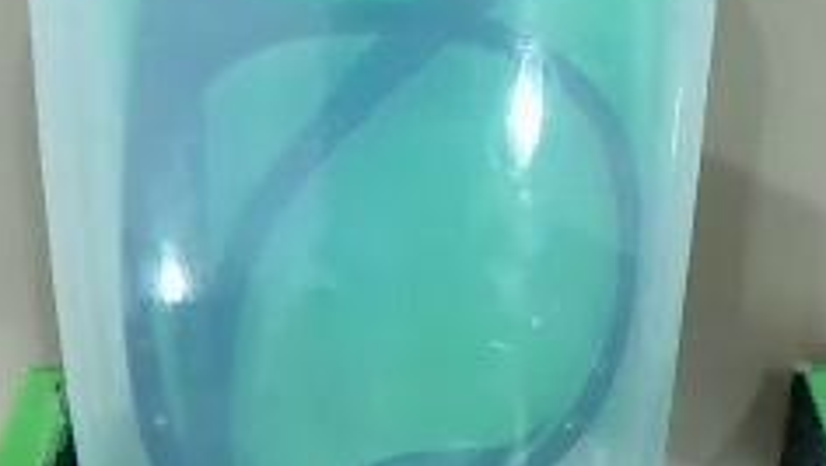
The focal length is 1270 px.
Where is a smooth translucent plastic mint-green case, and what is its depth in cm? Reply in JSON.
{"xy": [372, 26], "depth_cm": 11.0}
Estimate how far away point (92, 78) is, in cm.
11.0
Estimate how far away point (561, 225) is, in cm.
11.6
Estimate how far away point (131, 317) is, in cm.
11.5
